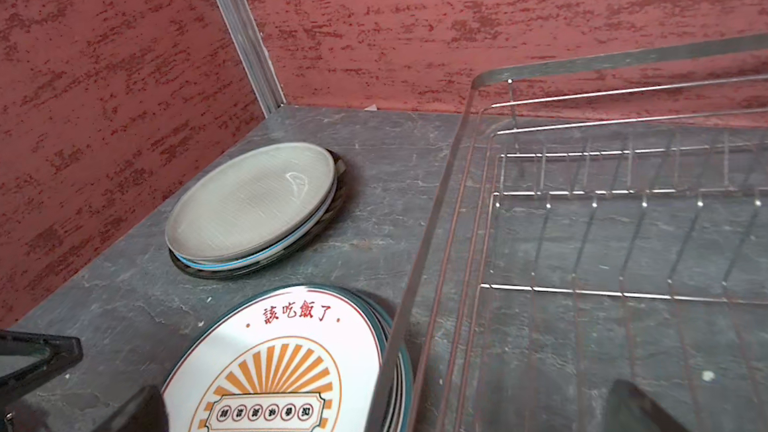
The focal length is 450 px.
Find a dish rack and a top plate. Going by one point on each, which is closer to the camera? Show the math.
Dish rack: pixel (723, 223), depth ~ 36.8 cm
Top plate: pixel (264, 192), depth ~ 55.5 cm
Depths: 36.8 < 55.5
Answer: dish rack
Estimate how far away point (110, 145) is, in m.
0.655
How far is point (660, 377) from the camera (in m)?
0.289
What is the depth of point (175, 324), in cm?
45.3
